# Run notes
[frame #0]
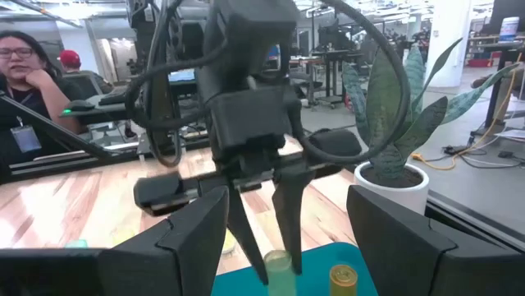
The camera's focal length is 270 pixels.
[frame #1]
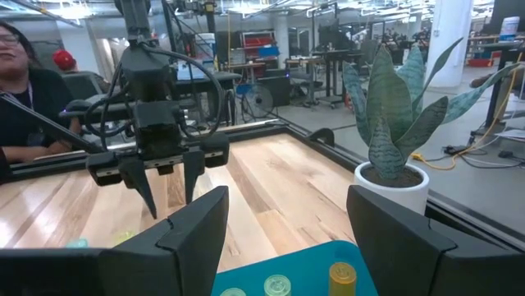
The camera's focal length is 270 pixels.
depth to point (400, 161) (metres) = 0.34
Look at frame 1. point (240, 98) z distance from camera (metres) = 4.05
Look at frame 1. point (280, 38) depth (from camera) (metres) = 4.37
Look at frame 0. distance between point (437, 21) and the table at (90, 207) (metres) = 4.60
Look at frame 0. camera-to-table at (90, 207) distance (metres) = 0.48
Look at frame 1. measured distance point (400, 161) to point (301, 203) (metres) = 0.17
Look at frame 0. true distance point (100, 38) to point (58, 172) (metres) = 4.11
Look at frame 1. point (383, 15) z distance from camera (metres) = 4.25
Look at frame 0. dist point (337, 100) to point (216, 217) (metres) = 4.63
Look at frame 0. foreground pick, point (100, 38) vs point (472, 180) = point (472, 180)
